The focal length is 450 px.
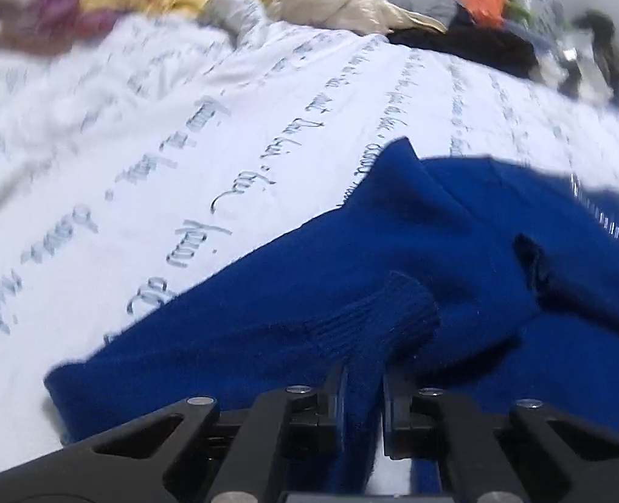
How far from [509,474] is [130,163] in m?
0.27

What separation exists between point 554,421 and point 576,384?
0.379 feet

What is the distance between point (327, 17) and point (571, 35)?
48.3 centimetres

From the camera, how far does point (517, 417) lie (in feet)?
0.27

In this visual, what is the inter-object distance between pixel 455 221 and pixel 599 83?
75.2 cm

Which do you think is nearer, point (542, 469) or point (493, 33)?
point (542, 469)

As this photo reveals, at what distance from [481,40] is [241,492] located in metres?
0.78

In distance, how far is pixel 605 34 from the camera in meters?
2.11

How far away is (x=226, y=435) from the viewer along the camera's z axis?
89 mm

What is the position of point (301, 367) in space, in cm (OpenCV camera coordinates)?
(-0.3, 3.8, 14.5)

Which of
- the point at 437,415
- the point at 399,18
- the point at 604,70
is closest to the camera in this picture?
the point at 437,415

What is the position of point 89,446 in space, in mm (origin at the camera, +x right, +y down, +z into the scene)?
(-43, 36, 72)

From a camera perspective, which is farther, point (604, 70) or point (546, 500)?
point (604, 70)

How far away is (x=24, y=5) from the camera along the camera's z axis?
0.56 m

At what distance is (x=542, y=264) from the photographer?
8.38 inches

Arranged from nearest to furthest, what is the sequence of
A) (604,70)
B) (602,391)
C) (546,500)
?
1. (546,500)
2. (602,391)
3. (604,70)

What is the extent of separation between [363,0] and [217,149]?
508mm

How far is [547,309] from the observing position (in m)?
0.20

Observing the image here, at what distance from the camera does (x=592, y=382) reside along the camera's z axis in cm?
16.9

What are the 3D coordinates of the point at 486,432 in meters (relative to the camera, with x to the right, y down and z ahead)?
(0.033, 0.035, 0.077)

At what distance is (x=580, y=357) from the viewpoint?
18.1 cm

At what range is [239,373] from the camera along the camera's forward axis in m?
0.14
